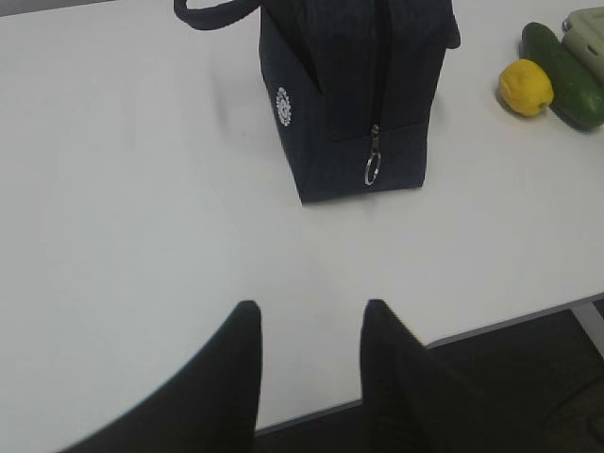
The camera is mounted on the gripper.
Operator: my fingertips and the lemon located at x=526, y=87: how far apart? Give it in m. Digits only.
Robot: 0.446
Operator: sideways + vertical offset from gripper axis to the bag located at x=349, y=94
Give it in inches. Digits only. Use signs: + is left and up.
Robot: (-1.1, 1.4)
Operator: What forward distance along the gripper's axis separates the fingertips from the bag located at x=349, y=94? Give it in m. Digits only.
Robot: 0.235
